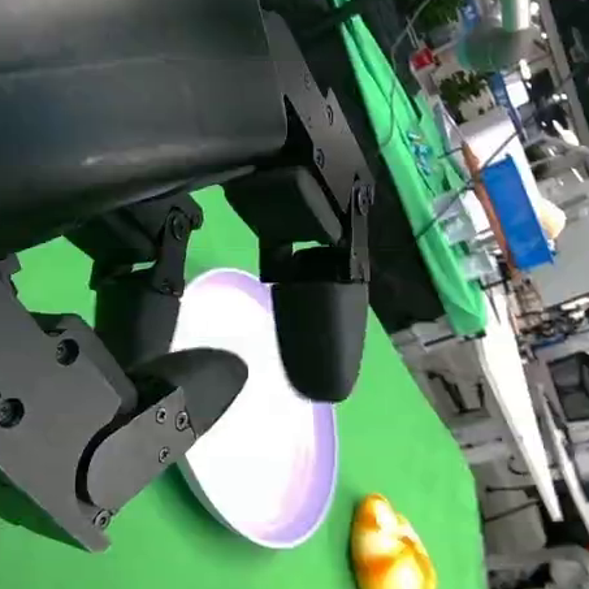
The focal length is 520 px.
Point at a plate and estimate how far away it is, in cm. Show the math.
Pixel: (263, 459)
Edge pixels: (246, 273), (264, 546)
Size in the image = √((264 - 246)² + (546 - 273)²) = 274 px
Physical size ≈ 19.8 cm
Distance = focal length · physical size / size in the image = 520 · 19.8 / 274 = 37.6 cm
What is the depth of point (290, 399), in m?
0.43
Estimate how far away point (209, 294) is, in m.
0.38
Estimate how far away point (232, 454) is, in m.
0.34
